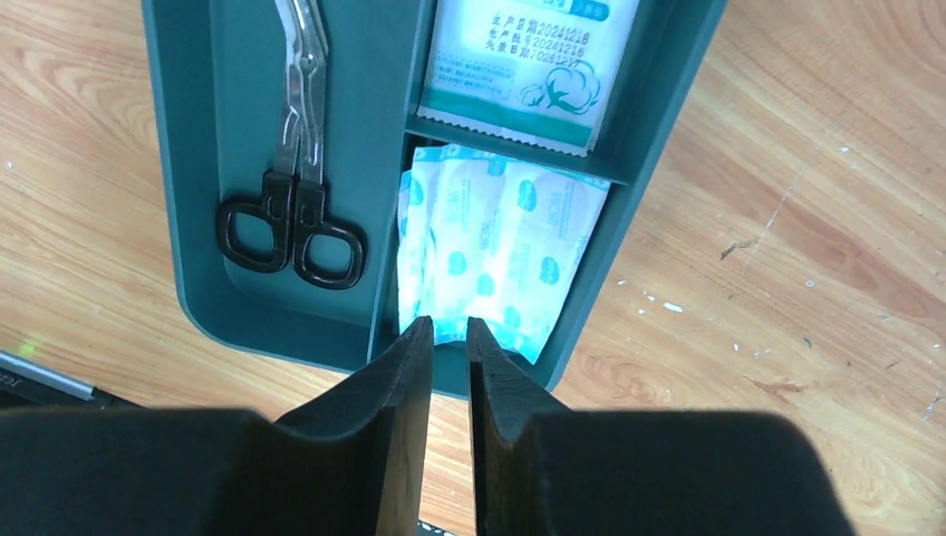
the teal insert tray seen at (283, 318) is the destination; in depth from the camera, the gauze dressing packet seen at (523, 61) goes farther
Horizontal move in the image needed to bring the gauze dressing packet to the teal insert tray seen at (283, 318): left.
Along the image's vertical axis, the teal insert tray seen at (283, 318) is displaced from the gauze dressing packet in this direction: down.
